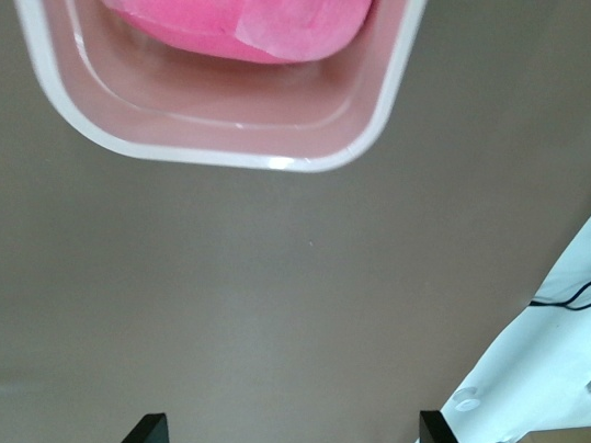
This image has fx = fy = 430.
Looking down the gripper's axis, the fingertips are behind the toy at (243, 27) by 0.183 m.
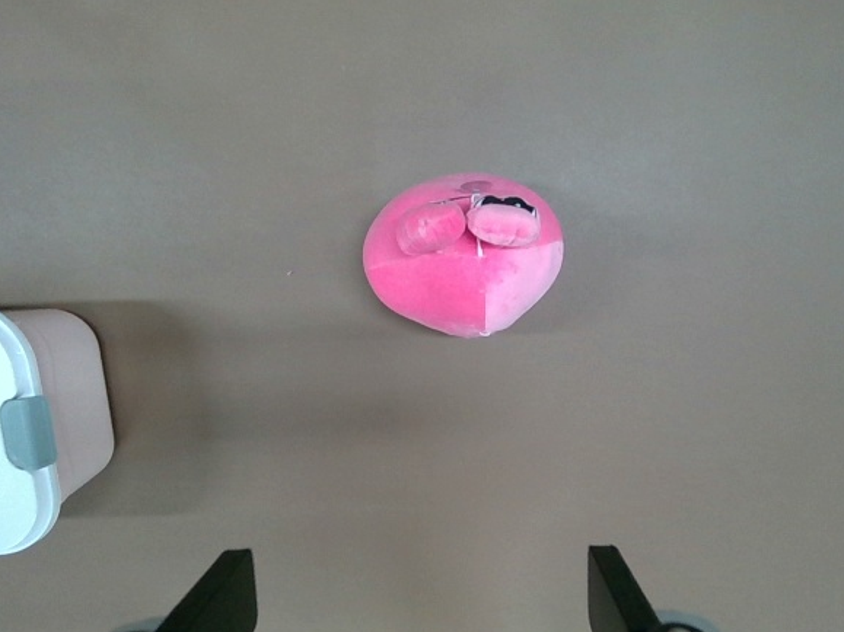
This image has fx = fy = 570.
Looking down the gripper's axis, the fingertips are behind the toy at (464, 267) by 0.308 m.
